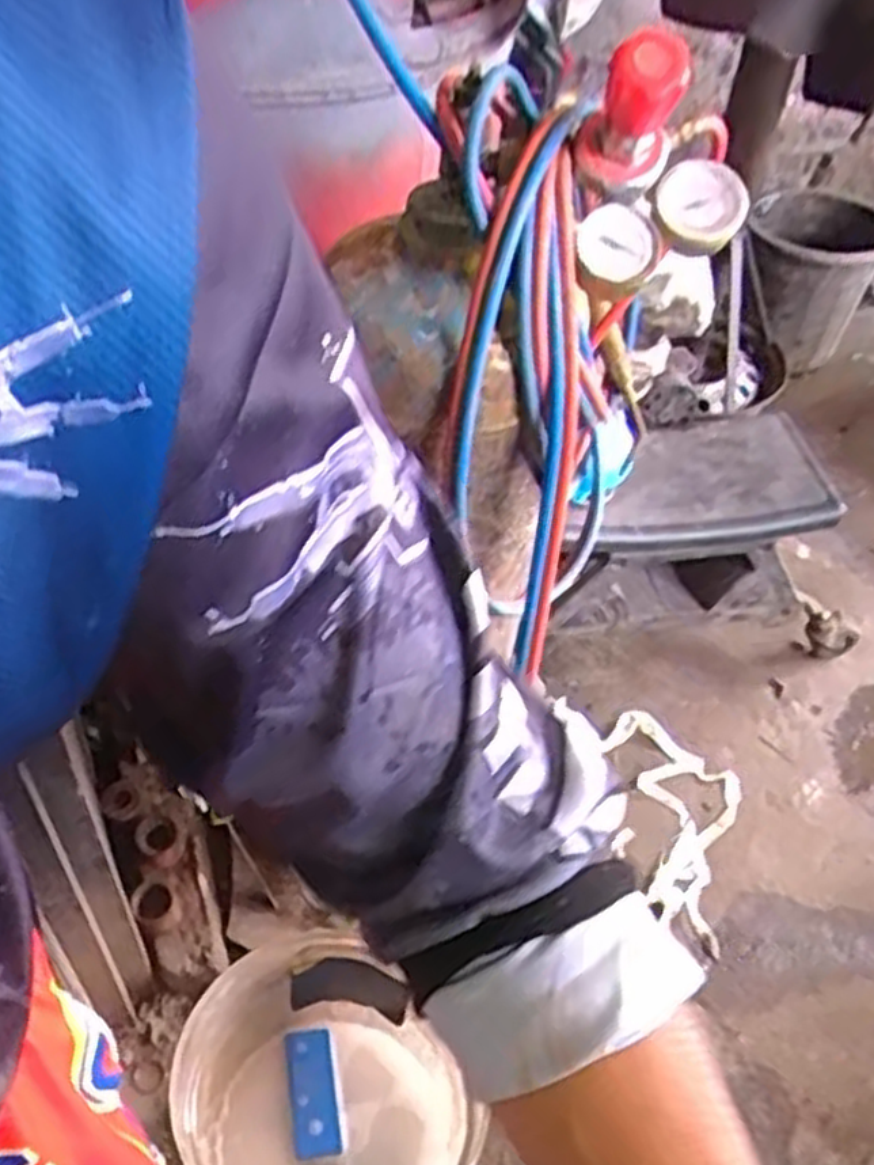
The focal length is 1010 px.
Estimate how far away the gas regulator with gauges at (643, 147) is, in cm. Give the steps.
Edge pixels: (622, 41), (621, 314)
Real size: about 20.8 cm
Size in the image = sqrt((622 - 621)^2 + (314 - 41)^2) = 273 px
Depth = focal length * real size / size in the image = 1010 * 20.8 / 273 = 77.0 cm
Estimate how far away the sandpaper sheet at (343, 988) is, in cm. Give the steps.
Edge pixels: (290, 979), (410, 997)
Real size: about 14.3 cm
Size in the image = sqrt((410 - 290)^2 + (997 - 979)^2) = 121 px
Depth = focal length * real size / size in the image = 1010 * 14.3 / 121 = 119.4 cm
